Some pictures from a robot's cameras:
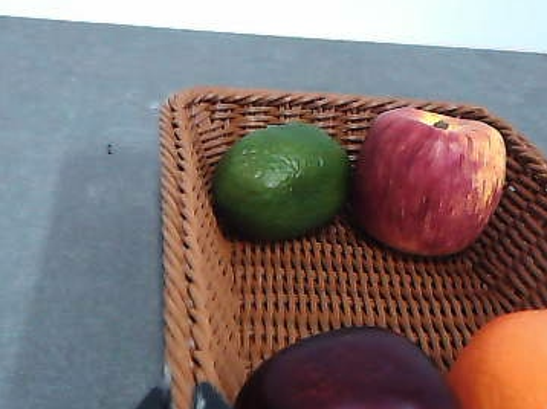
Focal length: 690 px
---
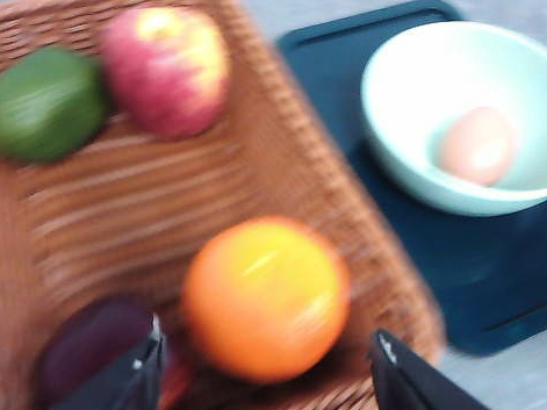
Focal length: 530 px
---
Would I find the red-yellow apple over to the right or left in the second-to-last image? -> right
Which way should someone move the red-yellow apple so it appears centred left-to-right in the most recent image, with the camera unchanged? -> right
